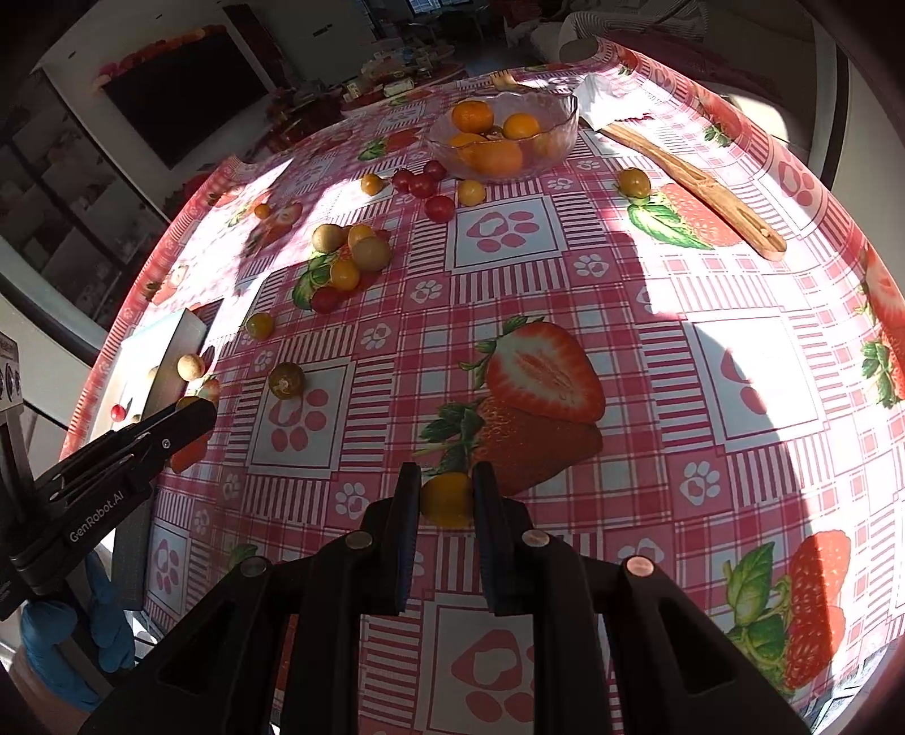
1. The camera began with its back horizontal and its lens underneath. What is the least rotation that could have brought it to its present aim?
35 degrees
